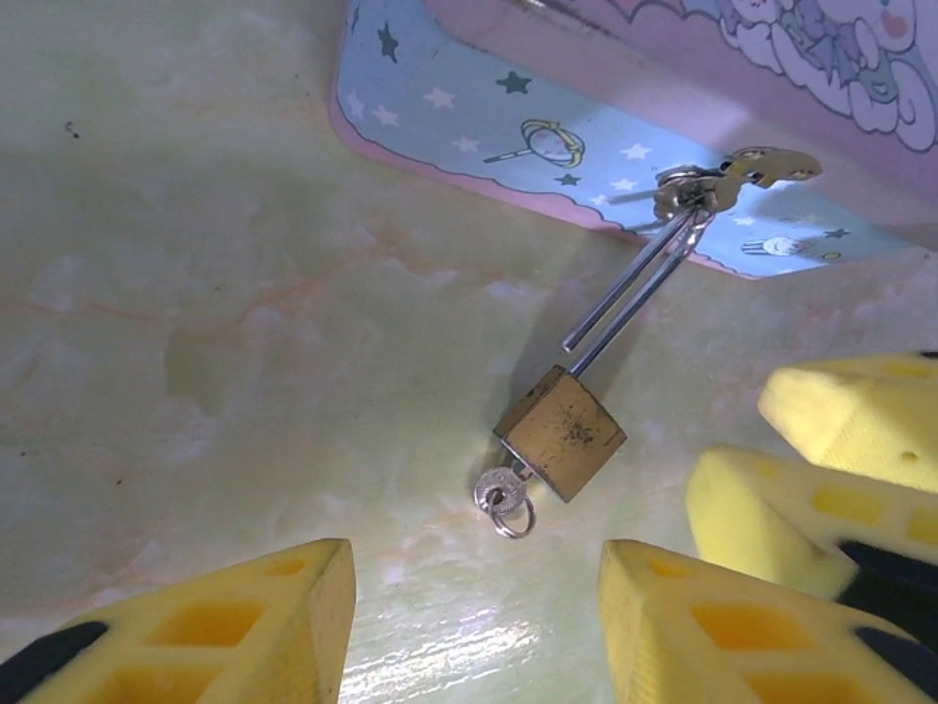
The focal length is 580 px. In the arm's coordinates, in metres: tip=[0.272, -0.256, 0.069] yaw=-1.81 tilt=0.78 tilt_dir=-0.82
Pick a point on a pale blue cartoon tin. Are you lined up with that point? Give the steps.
Pale blue cartoon tin: at (484, 103)
Where the gripper would land, going straight down: (371, 493)
Gap right in the picture ≈ 0.007 m
Gap up in the picture ≈ 0.083 m
Picture right, in the arm's axes = (cos(yaw), sin(yaw)) = (cos(-1.81), sin(-1.81)) = (-0.237, -0.972)
Picture up, in the arm's axes = (-sin(yaw), cos(yaw)) = (0.972, -0.237)
Move = gap right × picture right + gap up × picture up = 0.007 × (-0.237, -0.972) + 0.083 × (0.972, -0.237) = (0.079, -0.026) m
New position = tip + move = (0.272, -0.256) + (0.079, -0.026) = (0.351, -0.282) m
Distance to move = √(0.079² + (-0.026)²) = 0.083 m
Lined up (within 0.02 m)? 0.083 ≥ 0.02, so no
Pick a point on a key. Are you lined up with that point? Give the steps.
Key: at (503, 492)
Where the gripper would land, going straight down: (371, 493)
Gap right in the picture ≈ 0.038 m
Gap up in the picture ≈ -0.001 m
Picture right, in the arm's axes = (cos(yaw), sin(yaw)) = (cos(-1.81), sin(-1.81)) = (-0.237, -0.972)
Picture up, in the arm's axes = (-sin(yaw), cos(yaw)) = (0.972, -0.237)
Move = gap right × picture right + gap up × picture up = 0.038 × (-0.237, -0.972) + (-0.001) × (0.972, -0.237) = (-0.010, -0.037) m
New position = tip + move = (0.272, -0.256) + (-0.010, -0.037) = (0.262, -0.293) m
Distance to move = √((-0.010)² + (-0.037)²) = 0.038 m
Lined up (within 0.02 m)? 0.038 ≥ 0.02, so no
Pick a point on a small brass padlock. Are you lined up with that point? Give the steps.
Small brass padlock: at (560, 431)
Where the gripper would land, going straight down: (371, 493)
Gap right in the picture ≈ 0.047 m
Gap up in the picture ≈ 0.015 m
Picture right, in the arm's axes = (cos(yaw), sin(yaw)) = (cos(-1.81), sin(-1.81)) = (-0.237, -0.972)
Picture up, in the arm's axes = (-sin(yaw), cos(yaw)) = (0.972, -0.237)
Move = gap right × picture right + gap up × picture up = 0.047 × (-0.237, -0.972) + 0.015 × (0.972, -0.237) = (0.003, -0.049) m
New position = tip + move = (0.272, -0.256) + (0.003, -0.049) = (0.275, -0.305) m
Distance to move = √(0.003² + (-0.049)²) = 0.049 m
Lined up (within 0.02 m)? 0.049 ≥ 0.02, so no
